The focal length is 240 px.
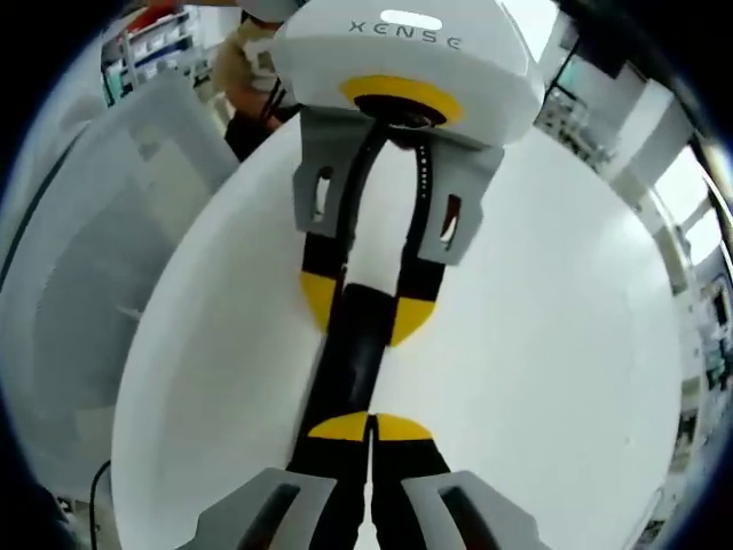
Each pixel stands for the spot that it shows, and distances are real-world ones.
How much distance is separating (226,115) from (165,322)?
1.110 metres

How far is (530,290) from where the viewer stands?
0.199 meters

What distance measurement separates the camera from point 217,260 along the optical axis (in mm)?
176

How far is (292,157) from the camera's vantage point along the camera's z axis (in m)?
0.230

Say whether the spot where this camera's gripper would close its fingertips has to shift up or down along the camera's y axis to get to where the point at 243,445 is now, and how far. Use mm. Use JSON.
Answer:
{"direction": "down", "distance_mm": 49}

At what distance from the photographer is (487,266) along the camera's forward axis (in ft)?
0.661

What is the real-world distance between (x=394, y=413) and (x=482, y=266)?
0.476ft

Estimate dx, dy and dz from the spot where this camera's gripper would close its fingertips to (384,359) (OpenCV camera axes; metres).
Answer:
(0.000, -0.011, 0.035)

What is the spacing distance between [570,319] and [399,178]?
24.1cm

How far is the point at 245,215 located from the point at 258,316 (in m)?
0.100

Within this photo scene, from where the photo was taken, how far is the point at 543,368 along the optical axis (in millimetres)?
171

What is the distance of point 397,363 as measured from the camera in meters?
0.162

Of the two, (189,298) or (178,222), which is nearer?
(189,298)

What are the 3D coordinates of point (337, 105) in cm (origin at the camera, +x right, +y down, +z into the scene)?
(-1.1, -6.6, 6.5)

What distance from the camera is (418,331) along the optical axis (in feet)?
0.566

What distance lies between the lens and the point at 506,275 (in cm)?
20.1

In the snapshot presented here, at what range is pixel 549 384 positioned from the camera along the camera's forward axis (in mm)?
166

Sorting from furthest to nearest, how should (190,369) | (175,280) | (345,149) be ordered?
(175,280), (190,369), (345,149)

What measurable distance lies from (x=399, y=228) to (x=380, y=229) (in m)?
0.016

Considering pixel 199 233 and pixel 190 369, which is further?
pixel 199 233

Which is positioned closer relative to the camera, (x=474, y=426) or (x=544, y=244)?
(x=474, y=426)

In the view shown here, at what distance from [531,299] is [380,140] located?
19.6cm

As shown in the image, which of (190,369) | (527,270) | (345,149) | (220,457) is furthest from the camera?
(527,270)

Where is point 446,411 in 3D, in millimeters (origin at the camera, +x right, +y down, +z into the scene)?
(56, 84, 152)

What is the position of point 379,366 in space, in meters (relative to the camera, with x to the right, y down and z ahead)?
(0.008, 0.047, 0.153)

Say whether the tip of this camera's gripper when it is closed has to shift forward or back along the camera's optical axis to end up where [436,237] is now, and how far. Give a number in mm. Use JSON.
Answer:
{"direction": "back", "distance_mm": 20}

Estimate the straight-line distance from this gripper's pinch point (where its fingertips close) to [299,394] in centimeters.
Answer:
6.1
